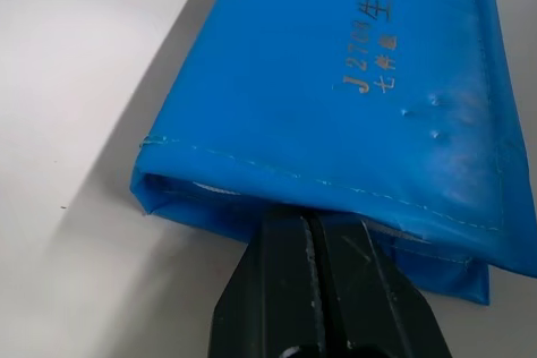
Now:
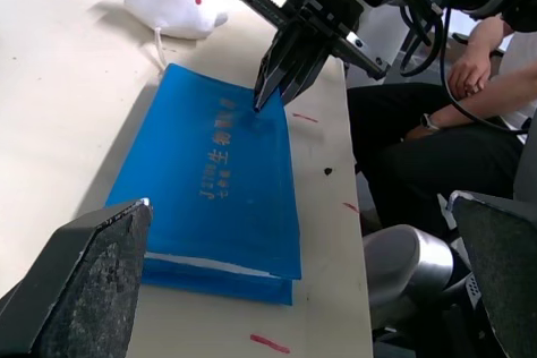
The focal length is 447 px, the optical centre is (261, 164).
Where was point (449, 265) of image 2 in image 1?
out of view
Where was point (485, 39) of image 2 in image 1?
out of view
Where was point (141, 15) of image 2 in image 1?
out of view
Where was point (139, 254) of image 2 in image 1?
on the gripper
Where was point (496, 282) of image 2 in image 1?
on the gripper
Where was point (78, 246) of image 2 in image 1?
on the gripper
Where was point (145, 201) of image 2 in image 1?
on the gripper
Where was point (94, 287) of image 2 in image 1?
on the gripper
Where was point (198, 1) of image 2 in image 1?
out of view
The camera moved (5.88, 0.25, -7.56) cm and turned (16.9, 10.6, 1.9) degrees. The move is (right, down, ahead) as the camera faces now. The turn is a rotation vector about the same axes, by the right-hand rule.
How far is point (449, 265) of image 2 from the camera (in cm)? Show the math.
In image 1: out of view, so can't triangulate
Estimated depth ≈ 40.7 cm
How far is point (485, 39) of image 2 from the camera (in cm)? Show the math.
In image 1: out of view, so can't triangulate
Estimated depth ≈ 119.7 cm
